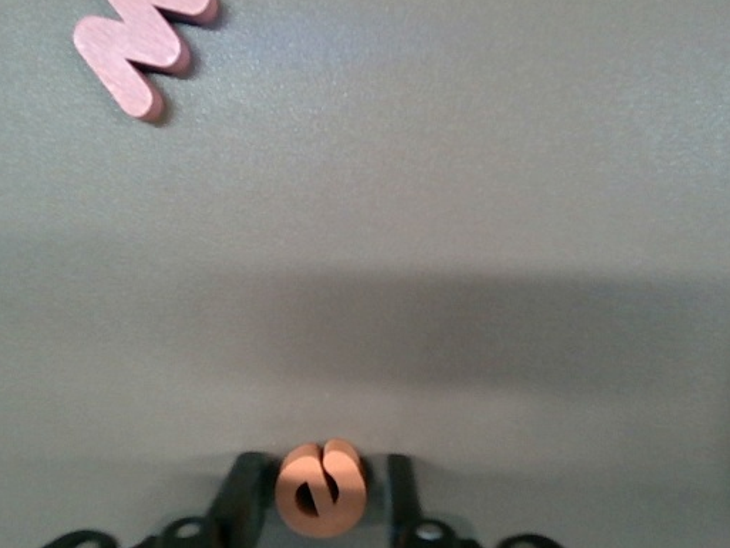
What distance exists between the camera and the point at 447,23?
0.140m

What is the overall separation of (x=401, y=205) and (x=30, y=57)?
102 mm

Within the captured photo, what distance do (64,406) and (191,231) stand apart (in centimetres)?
6.2

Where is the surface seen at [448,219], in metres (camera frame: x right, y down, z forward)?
(0.022, -0.014, 0.146)

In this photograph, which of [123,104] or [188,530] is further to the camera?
[123,104]

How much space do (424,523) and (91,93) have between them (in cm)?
13.3

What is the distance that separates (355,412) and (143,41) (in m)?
0.109

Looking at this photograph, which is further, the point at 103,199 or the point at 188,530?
the point at 103,199

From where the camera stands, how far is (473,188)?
0.145m

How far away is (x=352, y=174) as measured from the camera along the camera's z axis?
145 mm

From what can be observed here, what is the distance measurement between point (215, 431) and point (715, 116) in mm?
158

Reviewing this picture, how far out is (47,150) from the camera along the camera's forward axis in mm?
144

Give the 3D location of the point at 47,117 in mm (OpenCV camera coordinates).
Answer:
(-82, -41, 143)

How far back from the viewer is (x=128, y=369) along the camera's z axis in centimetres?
15.1

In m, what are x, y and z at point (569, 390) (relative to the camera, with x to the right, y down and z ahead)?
(0.057, 0.033, 0.152)

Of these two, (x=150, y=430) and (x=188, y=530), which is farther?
(x=150, y=430)

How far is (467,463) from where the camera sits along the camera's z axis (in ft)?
0.508

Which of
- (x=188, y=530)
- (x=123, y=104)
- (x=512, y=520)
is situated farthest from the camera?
(x=512, y=520)

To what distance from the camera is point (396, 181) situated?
14.5 centimetres

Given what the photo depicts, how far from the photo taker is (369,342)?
0.150 metres

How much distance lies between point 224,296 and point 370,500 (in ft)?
0.235

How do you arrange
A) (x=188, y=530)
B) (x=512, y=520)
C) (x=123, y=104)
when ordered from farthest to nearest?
(x=512, y=520), (x=123, y=104), (x=188, y=530)

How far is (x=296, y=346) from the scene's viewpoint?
15.0 centimetres
